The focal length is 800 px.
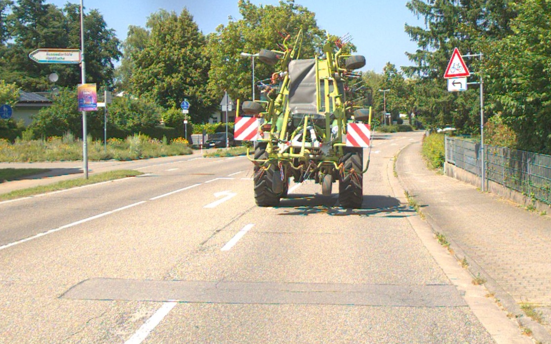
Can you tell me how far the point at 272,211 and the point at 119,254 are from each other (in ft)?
19.3

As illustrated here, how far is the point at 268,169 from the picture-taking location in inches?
597

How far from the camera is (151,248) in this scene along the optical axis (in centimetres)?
1109

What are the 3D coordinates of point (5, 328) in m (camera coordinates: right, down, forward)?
(-2.13, 1.18, 6.52)

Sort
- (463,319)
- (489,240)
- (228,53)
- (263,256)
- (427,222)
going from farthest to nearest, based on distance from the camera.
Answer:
(228,53) → (427,222) → (489,240) → (263,256) → (463,319)

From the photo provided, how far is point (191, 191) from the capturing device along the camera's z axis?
847 inches

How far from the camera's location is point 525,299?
726 cm

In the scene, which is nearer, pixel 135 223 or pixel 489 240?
pixel 489 240

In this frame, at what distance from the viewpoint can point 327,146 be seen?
1494 cm

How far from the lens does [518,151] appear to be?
16.7 meters

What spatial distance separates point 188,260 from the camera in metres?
10.0

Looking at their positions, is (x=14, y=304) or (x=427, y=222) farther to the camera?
(x=427, y=222)

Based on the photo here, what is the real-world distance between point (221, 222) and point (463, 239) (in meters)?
4.41

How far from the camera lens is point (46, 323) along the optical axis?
670 centimetres

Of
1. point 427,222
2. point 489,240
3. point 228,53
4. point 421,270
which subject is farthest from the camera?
point 228,53

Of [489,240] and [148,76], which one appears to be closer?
[489,240]

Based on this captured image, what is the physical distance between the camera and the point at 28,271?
9.20 m

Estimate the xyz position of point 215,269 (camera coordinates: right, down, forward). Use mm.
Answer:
(-679, 1059, 9246)

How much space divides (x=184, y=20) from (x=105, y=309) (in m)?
71.3

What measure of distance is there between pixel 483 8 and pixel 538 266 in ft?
150

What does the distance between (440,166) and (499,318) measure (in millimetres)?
25040

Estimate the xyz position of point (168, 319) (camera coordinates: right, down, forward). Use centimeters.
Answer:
(-90, 118, 689)

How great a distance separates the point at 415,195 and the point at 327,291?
12.1 m
